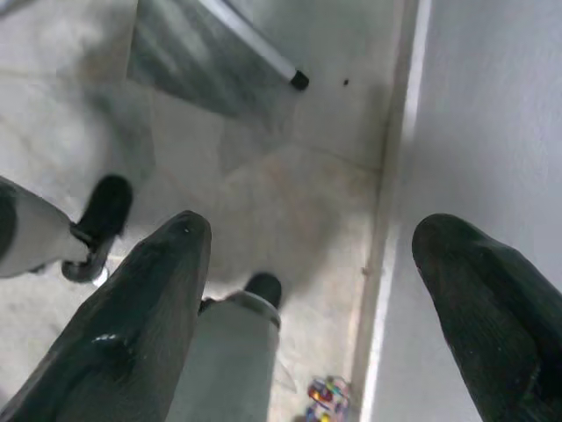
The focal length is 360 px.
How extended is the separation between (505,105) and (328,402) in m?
0.558

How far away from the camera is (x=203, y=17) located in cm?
63.8

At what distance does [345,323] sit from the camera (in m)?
0.648

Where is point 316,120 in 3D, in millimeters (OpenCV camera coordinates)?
(65, -157, 644)

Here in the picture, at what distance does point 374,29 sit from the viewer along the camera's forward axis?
0.643 m

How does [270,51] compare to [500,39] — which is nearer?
[500,39]

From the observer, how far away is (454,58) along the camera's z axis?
449 millimetres

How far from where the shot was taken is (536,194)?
0.292 metres

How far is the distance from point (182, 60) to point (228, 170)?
212 millimetres

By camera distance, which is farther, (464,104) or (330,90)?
(330,90)

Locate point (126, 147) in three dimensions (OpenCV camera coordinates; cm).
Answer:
(-27.3, -10.7, 63.4)

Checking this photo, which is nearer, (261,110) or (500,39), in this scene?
(500,39)

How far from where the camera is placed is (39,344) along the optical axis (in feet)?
2.067

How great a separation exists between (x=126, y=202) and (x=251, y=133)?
0.828 feet

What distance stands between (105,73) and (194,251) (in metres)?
0.670

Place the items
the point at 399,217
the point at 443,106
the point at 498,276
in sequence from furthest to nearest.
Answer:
the point at 399,217
the point at 443,106
the point at 498,276

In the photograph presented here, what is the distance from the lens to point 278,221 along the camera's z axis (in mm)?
646

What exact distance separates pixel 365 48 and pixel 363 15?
0.197ft

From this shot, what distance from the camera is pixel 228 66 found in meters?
0.639

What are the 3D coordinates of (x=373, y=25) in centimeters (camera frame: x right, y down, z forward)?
(16.9, -32.7, 64.3)

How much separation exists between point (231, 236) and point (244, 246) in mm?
30

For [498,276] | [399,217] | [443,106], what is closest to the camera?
[498,276]

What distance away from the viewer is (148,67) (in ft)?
2.084
